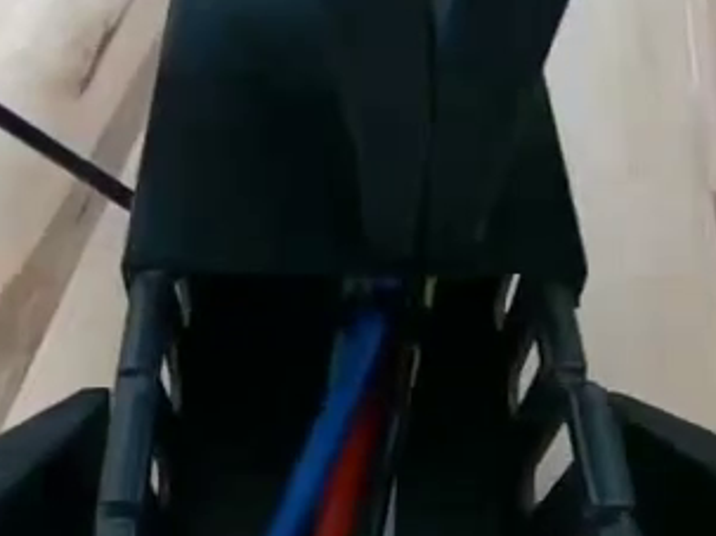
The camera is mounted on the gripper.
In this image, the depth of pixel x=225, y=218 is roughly 97 millimetres.
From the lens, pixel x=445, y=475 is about 107 millimetres away.
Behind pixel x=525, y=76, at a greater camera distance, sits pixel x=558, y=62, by 96 millimetres.
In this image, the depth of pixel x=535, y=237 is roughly 99 millimetres.
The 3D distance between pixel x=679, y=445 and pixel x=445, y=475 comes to 32 millimetres.
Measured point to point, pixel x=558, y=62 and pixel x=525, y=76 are 103 millimetres apart.
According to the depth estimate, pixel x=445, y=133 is 87 millimetres from the camera.
